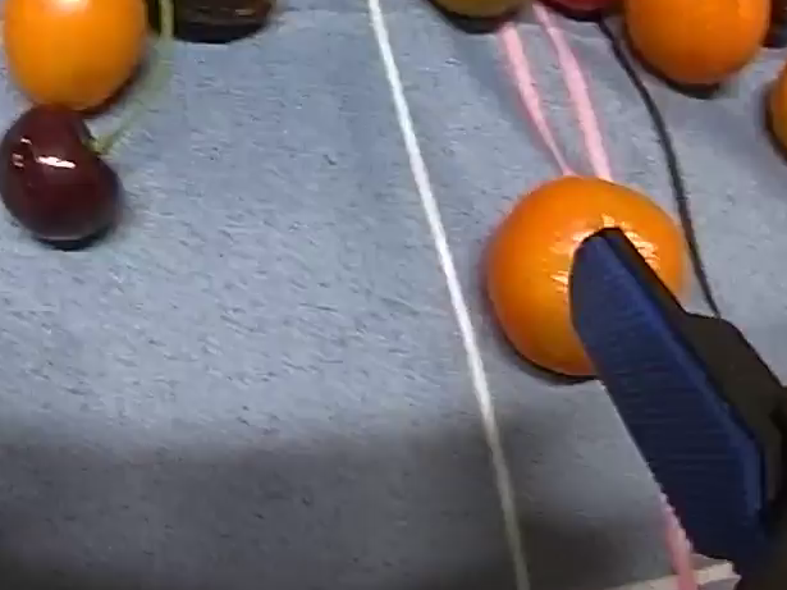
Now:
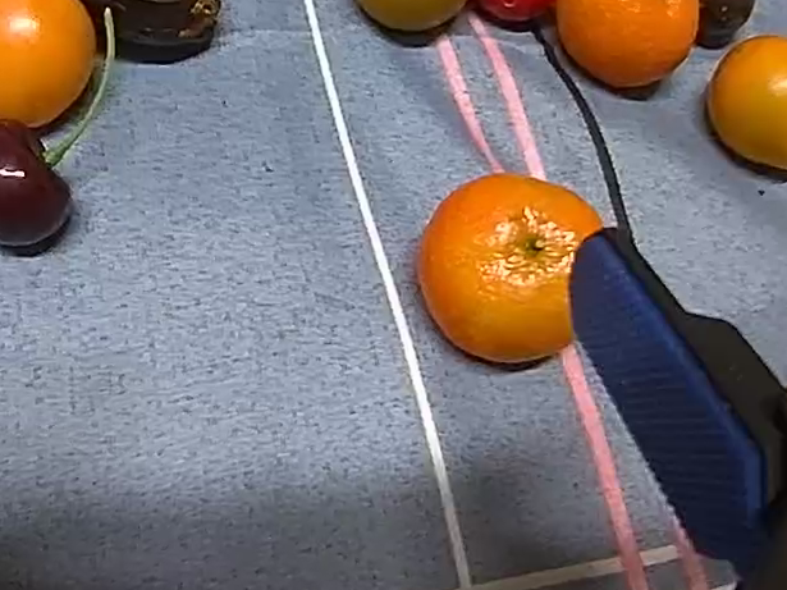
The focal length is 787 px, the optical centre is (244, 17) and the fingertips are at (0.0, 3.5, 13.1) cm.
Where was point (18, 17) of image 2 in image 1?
out of view
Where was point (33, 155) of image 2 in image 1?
[81, 143]
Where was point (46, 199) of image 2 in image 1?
[94, 190]
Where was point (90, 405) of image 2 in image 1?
[138, 413]
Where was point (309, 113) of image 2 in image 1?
[371, 102]
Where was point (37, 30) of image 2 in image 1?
[87, 5]
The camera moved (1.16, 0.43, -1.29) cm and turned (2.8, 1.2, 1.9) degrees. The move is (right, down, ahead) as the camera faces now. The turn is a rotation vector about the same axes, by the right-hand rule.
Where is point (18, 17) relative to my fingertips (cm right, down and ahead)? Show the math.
Same point in image 1: out of view, so can't triangulate
Estimated depth ≈ 18.8 cm
Right of the camera ≈ -5.6 cm
Down from the camera ≈ 0.0 cm
From the fingertips = (right, down, depth) - fingertips = (-5.6, 0.0, 18.8) - (0.0, 3.5, 13.1) = (-5.6, -3.5, 5.7) cm
Would the fingertips close on that exact spot? no
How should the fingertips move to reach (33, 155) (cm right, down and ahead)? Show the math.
Same point in image 1: (81, 143)
Lens distortion: too large to triangulate
Estimated depth ≈ 17.0 cm
Right of the camera ≈ -4.7 cm
Down from the camera ≈ 3.1 cm
From the fingertips = (right, down, depth) - fingertips = (-4.7, 3.1, 17.0) - (0.0, 3.5, 13.1) = (-4.7, -0.4, 3.9) cm
Would the fingertips close on that exact spot? no
